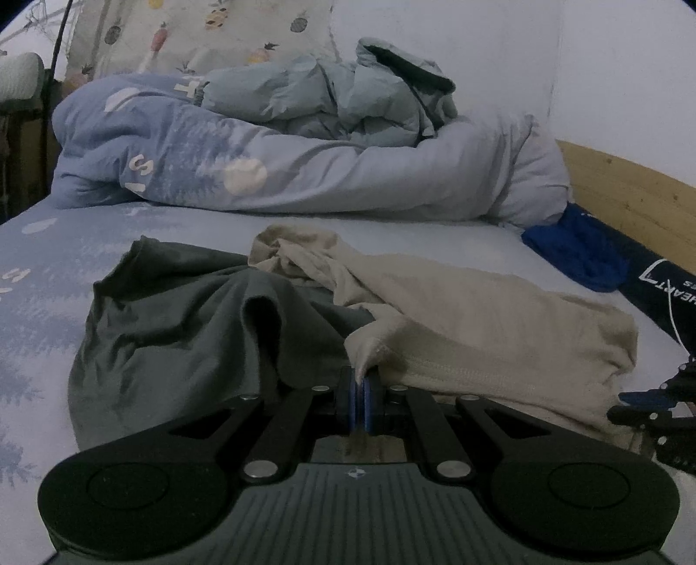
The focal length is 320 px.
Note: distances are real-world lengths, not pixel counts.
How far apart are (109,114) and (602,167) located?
5.190ft

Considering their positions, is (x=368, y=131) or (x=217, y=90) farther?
(x=368, y=131)

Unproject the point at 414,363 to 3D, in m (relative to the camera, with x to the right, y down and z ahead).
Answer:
(0.027, 0.033, 0.156)

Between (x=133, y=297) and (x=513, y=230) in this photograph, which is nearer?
(x=133, y=297)

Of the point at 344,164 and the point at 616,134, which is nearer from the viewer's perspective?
the point at 344,164

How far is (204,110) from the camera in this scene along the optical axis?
1.720 feet

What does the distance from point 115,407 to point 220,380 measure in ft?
0.314

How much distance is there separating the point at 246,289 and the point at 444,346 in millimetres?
107

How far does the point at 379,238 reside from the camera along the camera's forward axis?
583mm

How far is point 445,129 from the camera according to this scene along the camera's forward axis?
2.275 ft

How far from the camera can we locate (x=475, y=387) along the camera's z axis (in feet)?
0.525

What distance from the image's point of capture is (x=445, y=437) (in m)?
0.070

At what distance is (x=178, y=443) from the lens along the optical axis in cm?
6.0

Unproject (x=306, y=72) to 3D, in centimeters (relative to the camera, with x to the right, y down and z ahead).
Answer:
(-11.9, -49.2, 58.7)

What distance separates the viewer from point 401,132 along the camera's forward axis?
0.659 m

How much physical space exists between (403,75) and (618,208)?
92.7 cm

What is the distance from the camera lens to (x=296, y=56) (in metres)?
0.937
